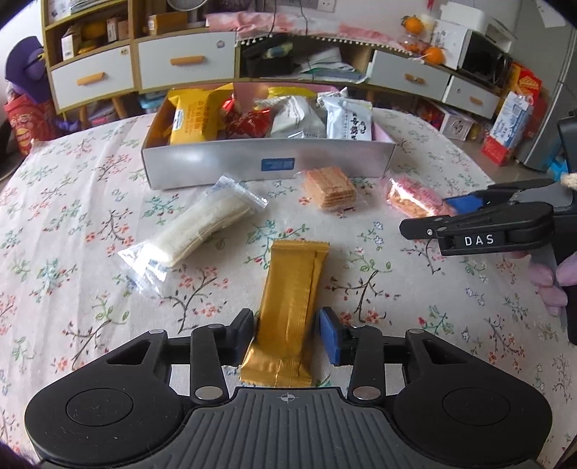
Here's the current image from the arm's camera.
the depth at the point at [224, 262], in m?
About 0.193 meters
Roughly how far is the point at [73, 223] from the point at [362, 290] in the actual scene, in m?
About 0.269 meters
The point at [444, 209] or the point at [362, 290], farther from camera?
The point at [444, 209]
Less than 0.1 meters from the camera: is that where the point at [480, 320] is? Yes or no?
No
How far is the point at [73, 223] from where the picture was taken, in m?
About 0.200 meters
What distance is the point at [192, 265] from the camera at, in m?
About 0.188 meters
